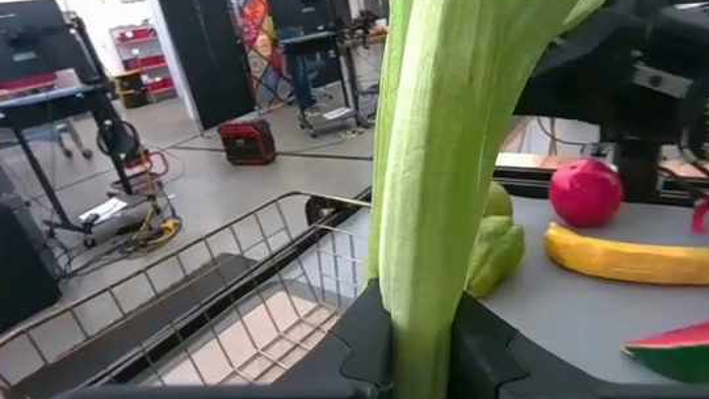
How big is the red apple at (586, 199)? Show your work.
Actual size ≈ 8.1 cm
Endpoints: (586, 159), (586, 226)
Apparent size = 226 - 159 = 67 px
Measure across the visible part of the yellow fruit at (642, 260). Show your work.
Actual size ≈ 3.5 cm
Endpoints: (640, 281), (645, 244)
Apparent size = sqrt((645 - 640)^2 + (281 - 244)^2) = 37 px
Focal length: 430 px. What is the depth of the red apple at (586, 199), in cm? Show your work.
Distance = focal length * actual size / apparent size = 430 * 8.1 / 67 = 52.0 cm
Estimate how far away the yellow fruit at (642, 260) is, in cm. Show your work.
Distance = focal length * actual size / apparent size = 430 * 3.5 / 37 = 40.7 cm
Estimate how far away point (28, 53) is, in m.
2.512
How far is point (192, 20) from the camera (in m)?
4.416
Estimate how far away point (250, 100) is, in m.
5.065
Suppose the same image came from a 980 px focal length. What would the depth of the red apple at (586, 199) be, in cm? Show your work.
Distance = focal length * actual size / apparent size = 980 * 8.1 / 67 = 118.5 cm
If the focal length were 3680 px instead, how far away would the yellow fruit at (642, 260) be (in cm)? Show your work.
Distance = focal length * actual size / apparent size = 3680 * 3.5 / 37 = 348.1 cm
